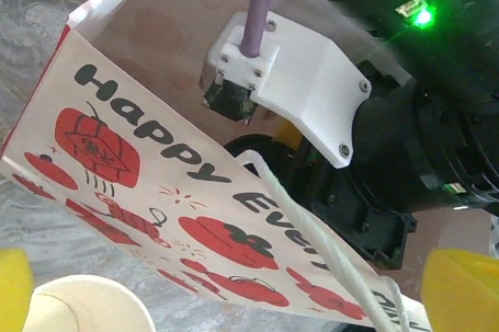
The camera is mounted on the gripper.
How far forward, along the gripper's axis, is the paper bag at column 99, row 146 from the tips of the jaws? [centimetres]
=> Around 10.3cm to go.
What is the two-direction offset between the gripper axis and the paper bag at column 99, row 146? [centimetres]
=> Move 5.8cm left and 2.8cm down.
